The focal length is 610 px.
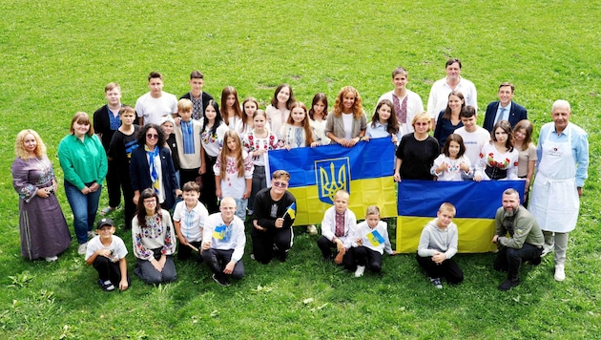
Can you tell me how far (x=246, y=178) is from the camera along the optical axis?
398 inches

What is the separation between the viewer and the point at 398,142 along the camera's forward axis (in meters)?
10.6

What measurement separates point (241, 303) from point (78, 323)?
2265mm

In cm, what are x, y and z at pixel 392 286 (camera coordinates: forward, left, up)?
(912, -139, -176)

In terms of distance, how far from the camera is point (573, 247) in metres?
9.97

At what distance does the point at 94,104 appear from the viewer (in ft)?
53.3

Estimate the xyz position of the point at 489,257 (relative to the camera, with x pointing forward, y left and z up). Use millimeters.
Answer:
(9812, -3069, -1415)

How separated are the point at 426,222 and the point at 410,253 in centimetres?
58

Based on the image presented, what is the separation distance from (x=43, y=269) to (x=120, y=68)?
10221 mm

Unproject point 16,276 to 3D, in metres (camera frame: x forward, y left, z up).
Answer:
(9.30, 4.36, -1.63)

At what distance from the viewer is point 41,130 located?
580 inches

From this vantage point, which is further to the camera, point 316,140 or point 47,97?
point 47,97

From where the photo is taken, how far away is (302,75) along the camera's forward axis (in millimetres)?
17531

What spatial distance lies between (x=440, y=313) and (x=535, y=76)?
10953 millimetres

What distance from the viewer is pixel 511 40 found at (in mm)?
20031

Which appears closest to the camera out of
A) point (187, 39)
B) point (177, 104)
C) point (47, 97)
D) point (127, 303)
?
point (127, 303)

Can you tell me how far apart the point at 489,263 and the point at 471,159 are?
1.69 meters

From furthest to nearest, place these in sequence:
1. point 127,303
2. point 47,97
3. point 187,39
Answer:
point 187,39, point 47,97, point 127,303

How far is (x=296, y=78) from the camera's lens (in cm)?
1742

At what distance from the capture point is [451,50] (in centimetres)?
1945

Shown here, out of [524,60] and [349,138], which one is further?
[524,60]

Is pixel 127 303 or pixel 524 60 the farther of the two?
pixel 524 60

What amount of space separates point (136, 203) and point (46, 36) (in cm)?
1397
